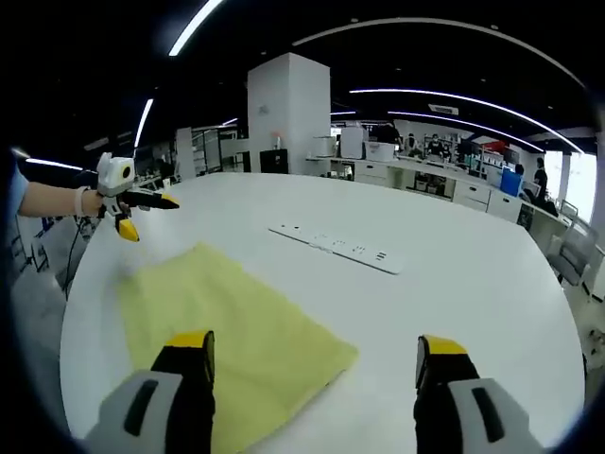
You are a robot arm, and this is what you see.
**Question:** Is the camera closer to the spot at [218, 178] than to the garment at [227, 317]?
**Answer:** nope

**Question:** In three-dimensional space, how far apart are the power strip at [331, 248] and the garment at [227, 317]? Tell me briefly.
**Answer:** My estimate is 21.6 centimeters.

**Question:** nearer the camera? the spot at [353, 164] or the power strip at [331, 248]
Tell me briefly.
**Answer:** That's the power strip at [331, 248].

**Question:** Tell me how far into the scene the spot at [277, 76] sits, measured from the camera. Tell me briefly.
**Answer:** About 204.3 centimeters from the camera.

**Question:** I'd like to know how much farther the spot at [233, 243] is than the spot at [367, 403] from where the camera is. Tell me briefly.
**Answer:** Depth difference is 26.4 centimeters.

**Question:** Tell me the distance from the camera to the spot at [244, 273]. Tell me briefly.
**Answer:** It's about 29.0 centimeters away.

**Question:** How far is the spot at [218, 178] from the spot at [367, 403]? Tell me briefly.
**Answer:** It's about 146.9 centimeters.

**Question:** Check whether the distance from the camera to the spot at [224, 135] is below 1000 centimeters.
**Answer:** yep

